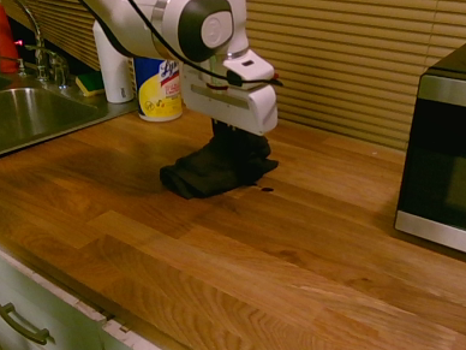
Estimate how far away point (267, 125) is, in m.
0.736
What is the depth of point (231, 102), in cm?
76.8
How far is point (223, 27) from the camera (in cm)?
64.5
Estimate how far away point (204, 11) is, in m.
0.609
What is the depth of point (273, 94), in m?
0.730
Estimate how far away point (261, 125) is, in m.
0.733
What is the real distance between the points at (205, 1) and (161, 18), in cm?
6.1
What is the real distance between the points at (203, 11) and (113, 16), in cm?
13.2
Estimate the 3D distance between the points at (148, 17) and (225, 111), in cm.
20.5
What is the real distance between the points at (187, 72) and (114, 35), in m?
0.169
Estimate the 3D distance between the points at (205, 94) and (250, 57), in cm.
11.2
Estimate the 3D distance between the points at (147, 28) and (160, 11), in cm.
3.1
